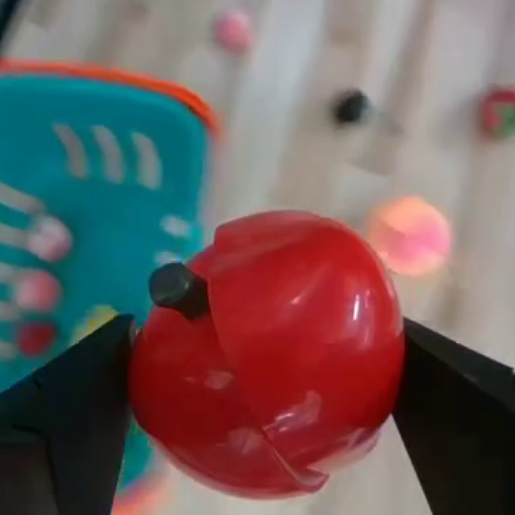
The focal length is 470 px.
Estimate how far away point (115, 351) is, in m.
0.086
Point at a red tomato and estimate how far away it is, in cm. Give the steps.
Location: (268, 352)
Edge pixels: (189, 474), (366, 241)
Size in the image = sqrt((366 - 189)**2 + (474 - 241)**2) = 293 px
Physical size ~ 5.5 cm
Depth = focal length * physical size / size in the image = 470 * 5.5 / 293 = 8.8 cm
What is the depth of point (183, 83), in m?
0.353
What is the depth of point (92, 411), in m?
0.075
